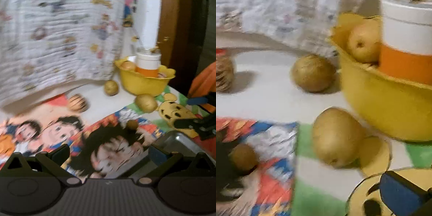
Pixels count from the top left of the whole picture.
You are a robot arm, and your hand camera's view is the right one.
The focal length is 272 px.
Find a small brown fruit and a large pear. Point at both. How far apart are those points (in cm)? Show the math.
Small brown fruit: pixel (244, 157), depth ≈ 26.1 cm
Large pear: pixel (336, 136), depth ≈ 24.9 cm
Gap across the image ≈ 9.1 cm
Depth gap = 26.1 − 24.9 = 1.2 cm
Total distance = √(gap across the image² + depth gap²) = √(9.1² + 1.2²) = 9.2 cm
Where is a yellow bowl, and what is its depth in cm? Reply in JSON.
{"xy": [409, 109], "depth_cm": 24.6}
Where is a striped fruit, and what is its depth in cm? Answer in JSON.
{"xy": [218, 72], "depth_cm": 35.3}
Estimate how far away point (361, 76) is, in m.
0.26
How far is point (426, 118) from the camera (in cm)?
25.0
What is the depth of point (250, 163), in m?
0.26
